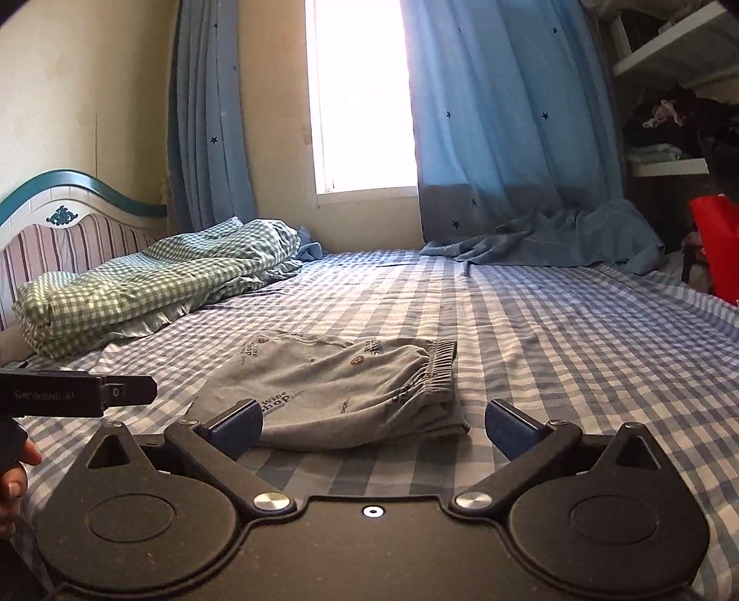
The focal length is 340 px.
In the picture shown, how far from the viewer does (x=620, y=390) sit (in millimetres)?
305

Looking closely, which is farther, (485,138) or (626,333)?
(485,138)

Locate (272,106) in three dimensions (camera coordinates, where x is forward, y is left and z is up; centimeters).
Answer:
(138.5, 49.1, 102.3)

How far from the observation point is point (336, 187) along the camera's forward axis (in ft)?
5.040

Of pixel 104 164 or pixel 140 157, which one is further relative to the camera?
pixel 140 157

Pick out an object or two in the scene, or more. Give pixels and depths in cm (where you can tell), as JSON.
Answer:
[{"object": "pants", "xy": [337, 393], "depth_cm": 33.9}, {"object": "headboard", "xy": [69, 217]}]

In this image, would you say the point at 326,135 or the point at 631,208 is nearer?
the point at 631,208

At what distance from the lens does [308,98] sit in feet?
4.442

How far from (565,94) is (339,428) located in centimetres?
159.5

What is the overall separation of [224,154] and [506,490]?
171.4 centimetres

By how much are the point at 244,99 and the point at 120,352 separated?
4.727 ft

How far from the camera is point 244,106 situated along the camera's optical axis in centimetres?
139.9

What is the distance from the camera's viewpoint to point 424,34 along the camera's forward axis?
3.826 ft

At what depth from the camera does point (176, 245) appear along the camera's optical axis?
3.502ft

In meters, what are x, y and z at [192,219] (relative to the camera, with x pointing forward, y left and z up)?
(1.462, 0.878, 0.482)

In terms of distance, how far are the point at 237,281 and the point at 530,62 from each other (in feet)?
4.880

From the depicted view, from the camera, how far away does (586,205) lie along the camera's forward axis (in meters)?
1.242

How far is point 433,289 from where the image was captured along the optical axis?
0.804m
